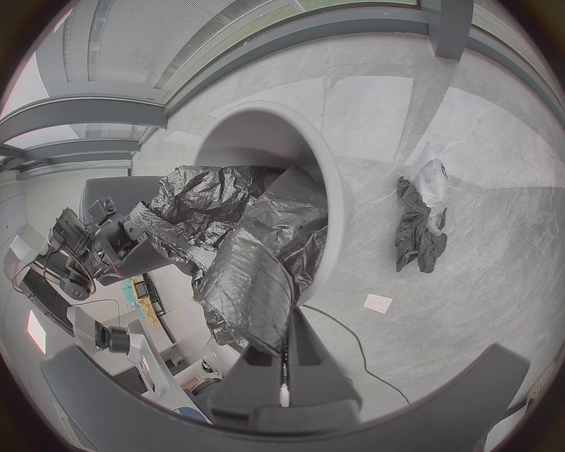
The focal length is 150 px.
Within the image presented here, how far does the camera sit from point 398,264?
22.5cm

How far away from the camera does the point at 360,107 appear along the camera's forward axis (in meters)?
0.252

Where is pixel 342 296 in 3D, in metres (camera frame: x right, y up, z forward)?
(0.152, -0.174, 0.348)

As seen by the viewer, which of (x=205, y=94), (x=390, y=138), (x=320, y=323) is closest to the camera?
(x=390, y=138)

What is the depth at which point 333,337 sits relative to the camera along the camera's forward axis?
375mm

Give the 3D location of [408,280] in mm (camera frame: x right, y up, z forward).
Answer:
(269, -114, 258)

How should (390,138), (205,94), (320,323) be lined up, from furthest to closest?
(205,94) → (320,323) → (390,138)

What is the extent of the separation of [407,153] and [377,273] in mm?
256

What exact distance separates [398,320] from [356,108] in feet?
1.622

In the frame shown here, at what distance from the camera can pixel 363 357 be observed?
1.081 ft

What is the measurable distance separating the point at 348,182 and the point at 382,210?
9.2 cm

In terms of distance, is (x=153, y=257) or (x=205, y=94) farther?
(x=205, y=94)

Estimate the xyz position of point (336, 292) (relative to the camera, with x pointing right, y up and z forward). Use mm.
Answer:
(137, -166, 356)

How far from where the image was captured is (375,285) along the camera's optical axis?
0.301 metres

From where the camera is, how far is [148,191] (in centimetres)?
32.9

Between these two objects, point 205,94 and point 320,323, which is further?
point 205,94

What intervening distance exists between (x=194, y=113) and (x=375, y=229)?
914mm

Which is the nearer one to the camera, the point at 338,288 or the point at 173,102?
the point at 338,288

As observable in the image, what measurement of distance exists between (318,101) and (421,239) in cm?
35.8

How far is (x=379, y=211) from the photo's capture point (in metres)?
0.277

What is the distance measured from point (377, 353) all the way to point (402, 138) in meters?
0.537

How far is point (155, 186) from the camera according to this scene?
356mm

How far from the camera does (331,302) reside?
1.207 feet
